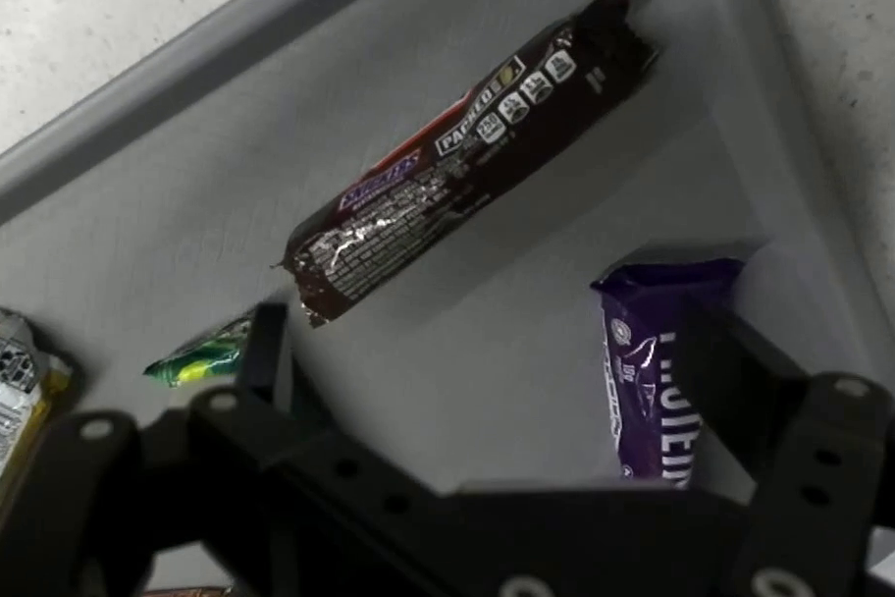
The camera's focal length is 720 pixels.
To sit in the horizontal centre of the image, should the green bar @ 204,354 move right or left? right
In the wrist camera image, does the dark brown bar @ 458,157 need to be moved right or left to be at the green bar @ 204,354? left
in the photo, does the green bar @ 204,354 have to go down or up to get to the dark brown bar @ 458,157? up
